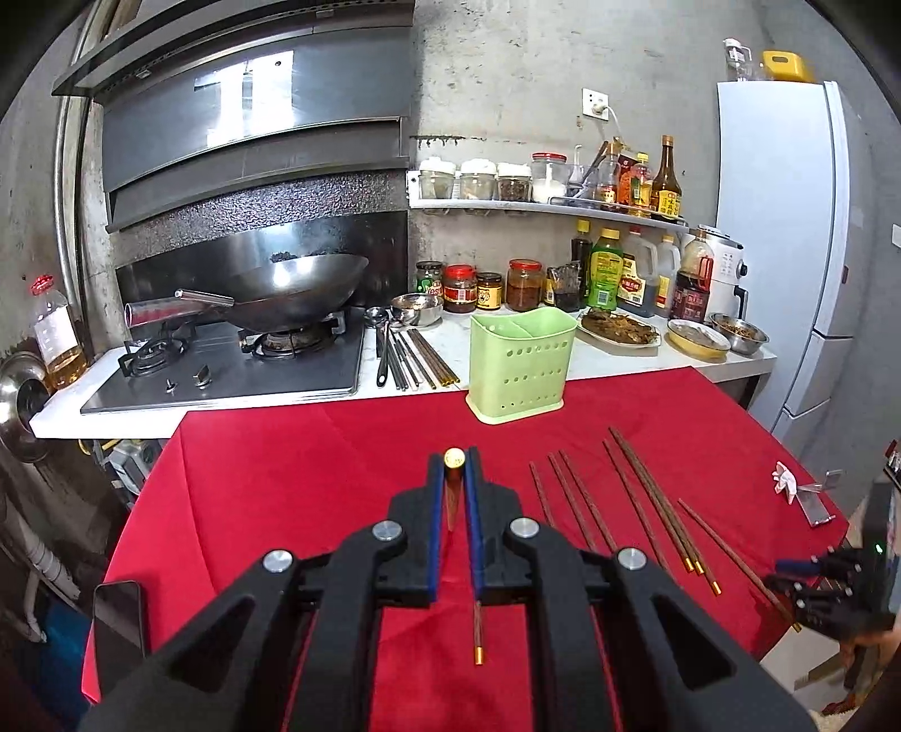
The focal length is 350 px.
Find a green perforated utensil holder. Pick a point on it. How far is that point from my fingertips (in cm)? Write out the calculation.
Where the fingertips would meet: at (448, 470), depth ≈ 13.1 cm
Green perforated utensil holder: at (517, 354), depth ≈ 44.2 cm
Ahead = object depth - fingertip depth = 44.2 - 13.1 = 31.1 cm
Right of the fingertips ≈ 8.8 cm
Down from the fingertips ≈ -6.7 cm
Straight-line distance = √(ahead² + right² + down²) = √(31.1² + 8.8² + (-6.7)²) = 33.0 cm
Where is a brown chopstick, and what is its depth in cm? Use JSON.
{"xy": [589, 501], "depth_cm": 35.6}
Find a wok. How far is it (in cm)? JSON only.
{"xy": [302, 295], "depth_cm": 53.8}
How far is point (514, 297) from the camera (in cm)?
89.9
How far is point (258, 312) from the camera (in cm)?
52.6
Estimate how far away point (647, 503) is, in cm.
34.8
